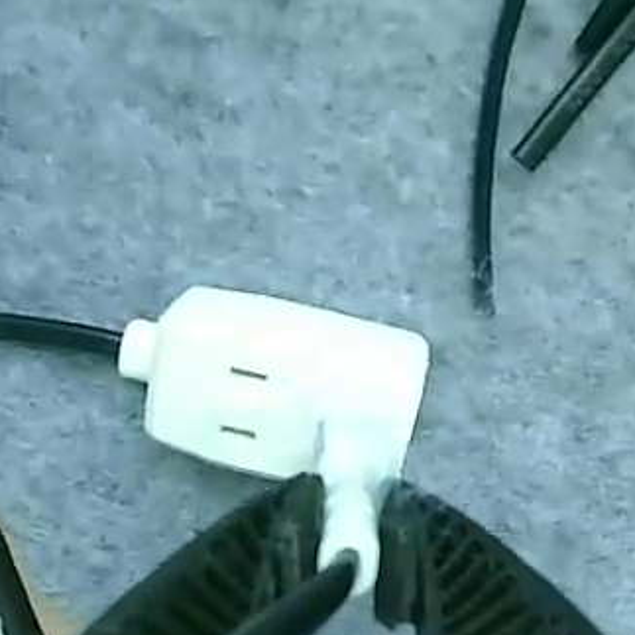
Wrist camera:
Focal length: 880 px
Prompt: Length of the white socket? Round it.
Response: 6 cm.

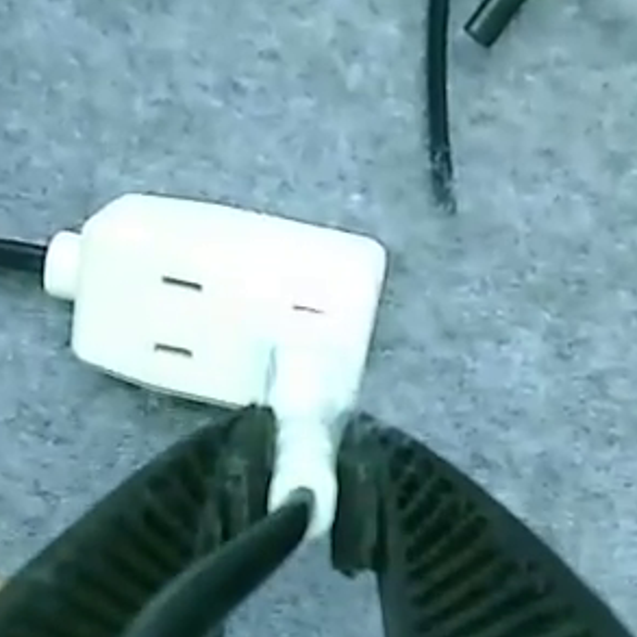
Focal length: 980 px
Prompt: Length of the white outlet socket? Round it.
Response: 6 cm.

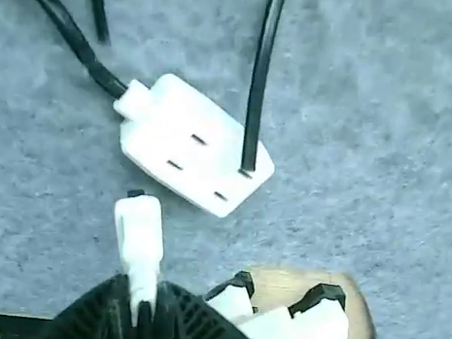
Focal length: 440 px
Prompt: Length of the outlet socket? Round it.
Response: 5 cm.

